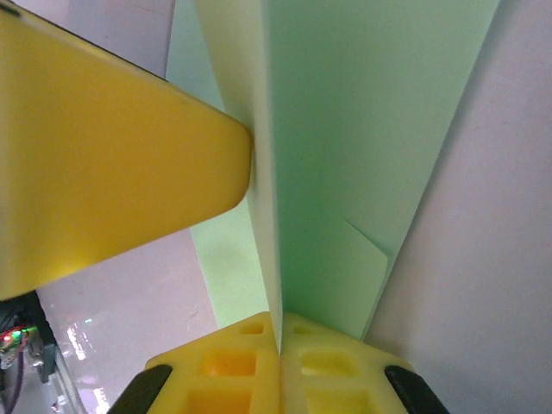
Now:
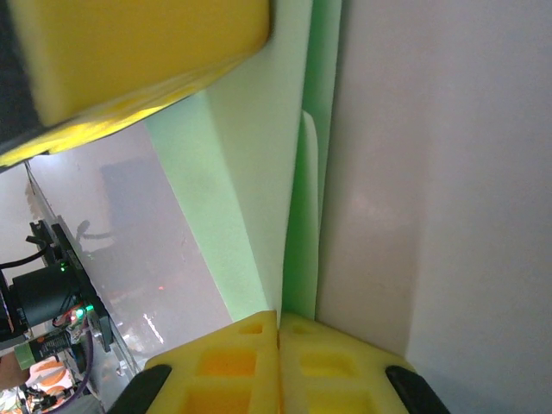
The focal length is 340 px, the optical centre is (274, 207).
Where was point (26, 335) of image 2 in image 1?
out of view
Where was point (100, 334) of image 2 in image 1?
[40, 363]
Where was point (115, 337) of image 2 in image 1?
[57, 368]
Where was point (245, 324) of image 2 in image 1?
on the gripper
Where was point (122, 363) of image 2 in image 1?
[60, 398]
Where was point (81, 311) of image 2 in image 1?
[19, 332]
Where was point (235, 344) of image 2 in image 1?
on the gripper
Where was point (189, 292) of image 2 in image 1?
hidden
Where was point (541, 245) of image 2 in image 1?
out of view
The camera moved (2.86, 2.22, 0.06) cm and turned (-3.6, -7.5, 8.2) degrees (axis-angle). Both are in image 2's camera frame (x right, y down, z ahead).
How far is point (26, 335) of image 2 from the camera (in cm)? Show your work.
In image 1: out of view, so can't triangulate
Estimated depth ≈ 38.3 cm
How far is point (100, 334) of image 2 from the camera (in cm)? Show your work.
In image 1: (40, 363)
Lens distortion: small
Corrected for the turn = (40, 363) rotated by (3.6, 7.5, -8.2) degrees = (126, 353)
Parallax in x = 126 - 100 = 26 px
Pixels from centre = 126 - 274 = -148 px
Depth = (focal length × move right - pixels from centre × move ahead) / parallax = (340 × 2.86 - (-148) × 0.06) / 26 = (972.4 - (-8.88)) / 26 = 981.28 / 26 = 37.7 cm
